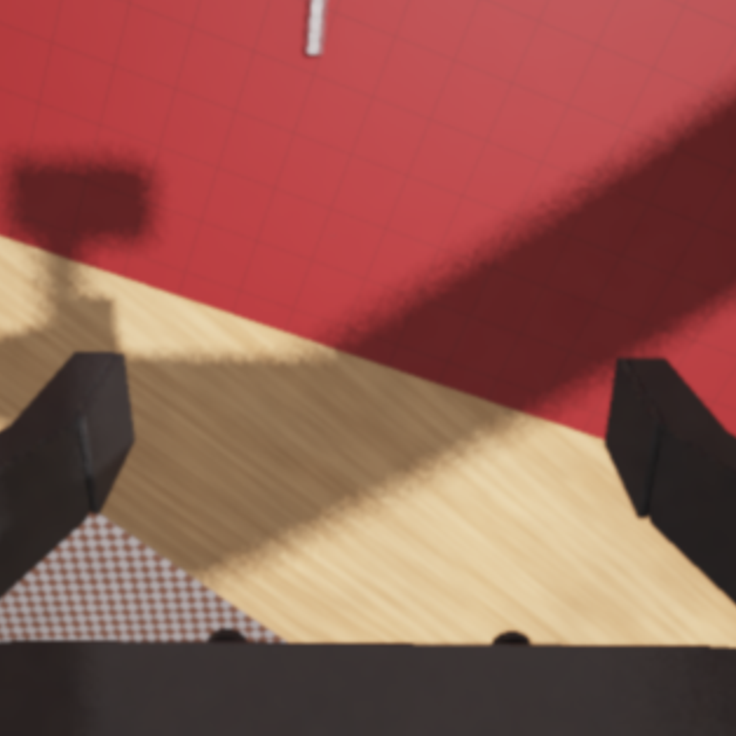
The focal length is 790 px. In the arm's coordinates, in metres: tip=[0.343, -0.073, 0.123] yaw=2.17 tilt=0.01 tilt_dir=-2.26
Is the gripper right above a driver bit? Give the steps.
Driver bit: at (317, 1)
Spot straight below the gripper: (372, 233)
Error right in the picture: about -0.018 m
Error up in the picture: about 0.075 m
Picture right, in the arm's axes = (cos(yaw), sin(yaw)) = (cos(2.17), sin(2.17)) = (-0.564, 0.826)
Picture up, in the arm's axes = (-sin(yaw), cos(yaw)) = (-0.826, -0.564)
Move = error right * picture right + error up * picture up = -0.018 * (-0.564, 0.826) + 0.075 * (-0.826, -0.564) = (-0.052, -0.057) m
New position = tip + move = (0.343, -0.073) + (-0.052, -0.057) = (0.291, -0.130) m
Distance to move = sqrt((-0.052)^2 + (-0.057)^2) = 0.077 m
Lined up (within 0.02 m)? 0.077 >= 0.02, so no
